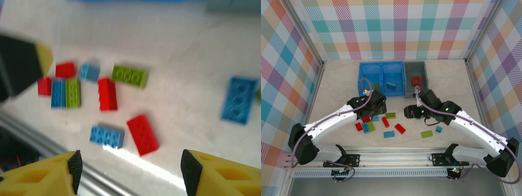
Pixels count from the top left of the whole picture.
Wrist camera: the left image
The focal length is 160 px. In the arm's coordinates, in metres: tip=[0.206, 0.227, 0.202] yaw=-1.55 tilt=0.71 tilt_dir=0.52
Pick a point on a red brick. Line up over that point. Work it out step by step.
Red brick: at (142, 134)
Going straight down, the gripper lands at: (174, 134)
Gap right in the image ≈ -0.050 m
Gap up in the image ≈ 0.002 m
Image right, in the arm's axes = (cos(yaw), sin(yaw)) = (cos(-1.55), sin(-1.55)) = (0.021, -1.000)
Image up, in the arm's axes = (-sin(yaw), cos(yaw)) = (1.000, 0.021)
Move = gap right × image right + gap up × image up = -0.050 × (0.021, -1.000) + 0.002 × (1.000, 0.021) = (0.001, 0.050) m
Target = tip + move = (0.206, 0.227) + (0.001, 0.050) = (0.207, 0.277) m
Length of the move = √(0.001² + 0.050²) = 0.050 m
Lined up already (within 0.02 m)? 0.050 ≥ 0.02, so no
